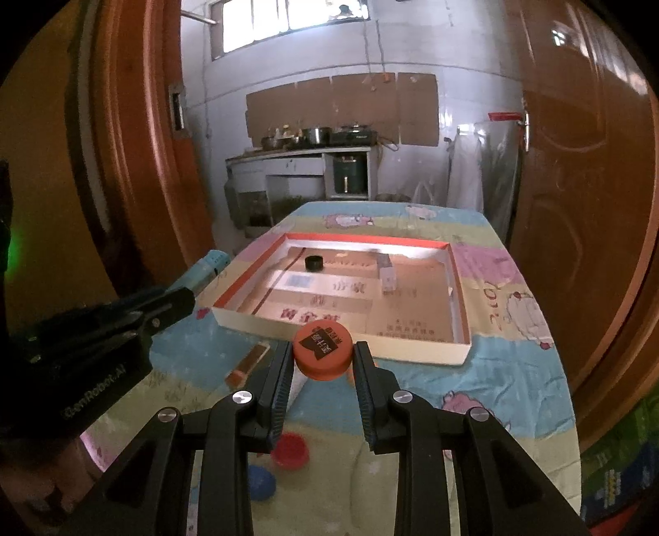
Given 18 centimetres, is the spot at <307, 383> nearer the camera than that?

No.

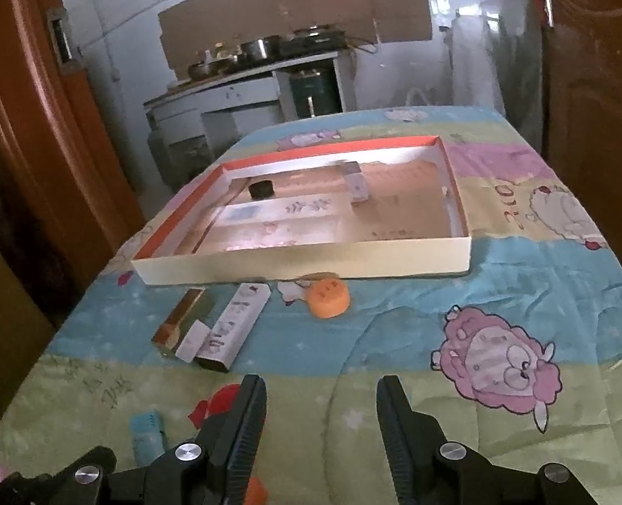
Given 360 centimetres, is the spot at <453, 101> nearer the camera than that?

Yes.

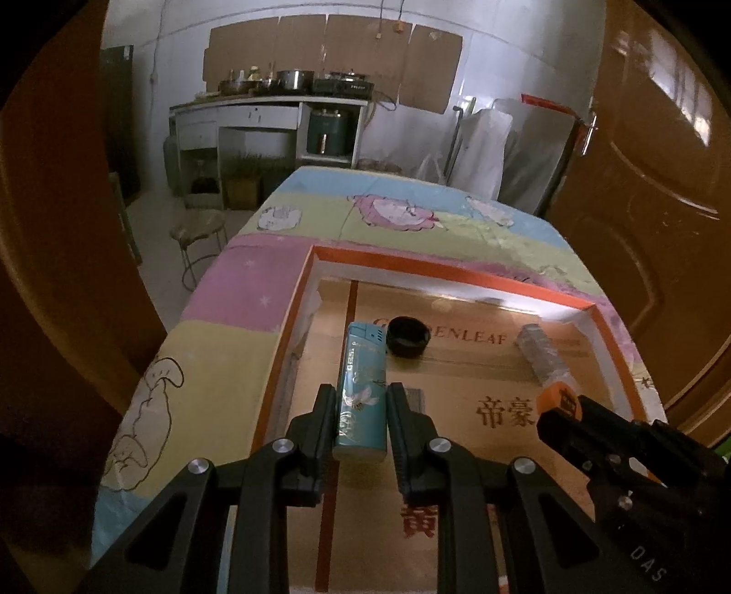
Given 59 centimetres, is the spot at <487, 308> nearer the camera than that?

Yes.

